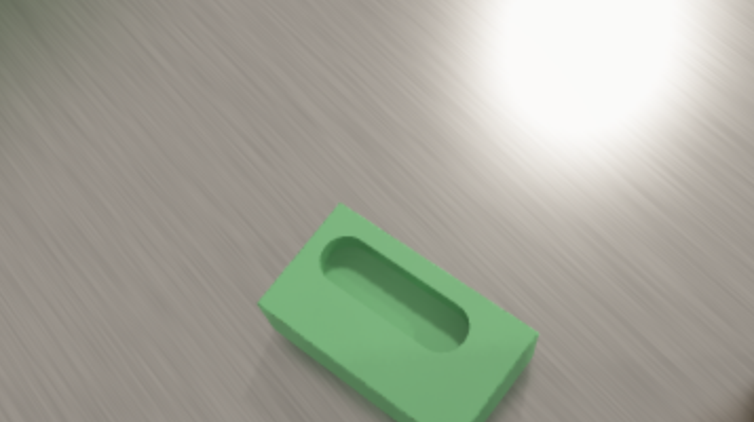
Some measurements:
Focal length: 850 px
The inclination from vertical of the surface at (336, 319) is 90°.
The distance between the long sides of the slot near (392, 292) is 0.016 m.
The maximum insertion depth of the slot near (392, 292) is 0.009 m.
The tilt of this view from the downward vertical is 26°.
